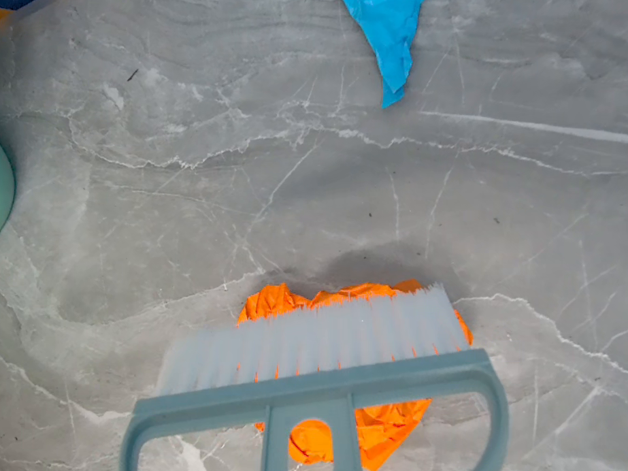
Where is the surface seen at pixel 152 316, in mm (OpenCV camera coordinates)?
(-100, 48, 282)

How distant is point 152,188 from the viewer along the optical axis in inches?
12.00

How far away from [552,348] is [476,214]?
74 mm

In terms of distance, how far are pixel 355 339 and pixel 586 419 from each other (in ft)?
0.49

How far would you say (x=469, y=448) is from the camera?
22.2cm

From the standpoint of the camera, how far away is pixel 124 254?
0.976 feet

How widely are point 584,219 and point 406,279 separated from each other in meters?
0.09

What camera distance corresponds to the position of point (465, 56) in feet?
0.90

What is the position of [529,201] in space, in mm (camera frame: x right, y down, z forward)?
(113, -16, 246)

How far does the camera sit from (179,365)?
0.14m

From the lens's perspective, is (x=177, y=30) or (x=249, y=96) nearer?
(x=249, y=96)

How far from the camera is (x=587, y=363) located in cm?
22.0

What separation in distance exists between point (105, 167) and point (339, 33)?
0.18 meters

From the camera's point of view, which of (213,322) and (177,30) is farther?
(177,30)

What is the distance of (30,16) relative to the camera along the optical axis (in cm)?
37.1

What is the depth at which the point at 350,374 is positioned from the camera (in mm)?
118

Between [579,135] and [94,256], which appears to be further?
[94,256]

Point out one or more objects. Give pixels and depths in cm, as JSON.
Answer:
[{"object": "brush", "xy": [312, 370], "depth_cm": 12.4}]
